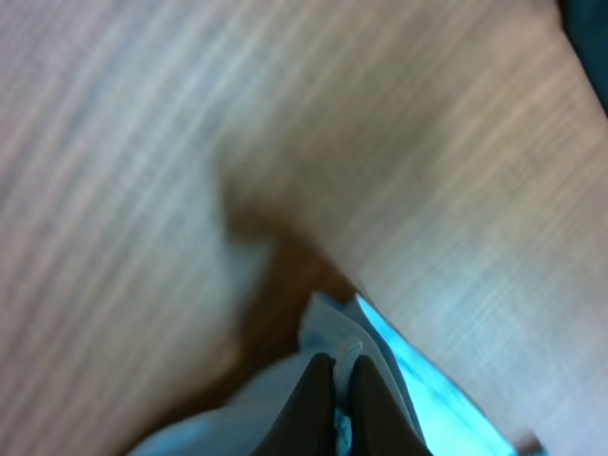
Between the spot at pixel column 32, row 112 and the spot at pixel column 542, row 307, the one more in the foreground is the spot at pixel column 32, row 112.
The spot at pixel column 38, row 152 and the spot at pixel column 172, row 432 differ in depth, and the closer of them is the spot at pixel column 38, row 152.
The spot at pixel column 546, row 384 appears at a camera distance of 21 centimeters.
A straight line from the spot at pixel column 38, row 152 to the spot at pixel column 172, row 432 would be 14 centimeters long.
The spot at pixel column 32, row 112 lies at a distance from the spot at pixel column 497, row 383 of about 24 centimeters.
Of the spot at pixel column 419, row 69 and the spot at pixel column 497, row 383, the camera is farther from the spot at pixel column 497, row 383.
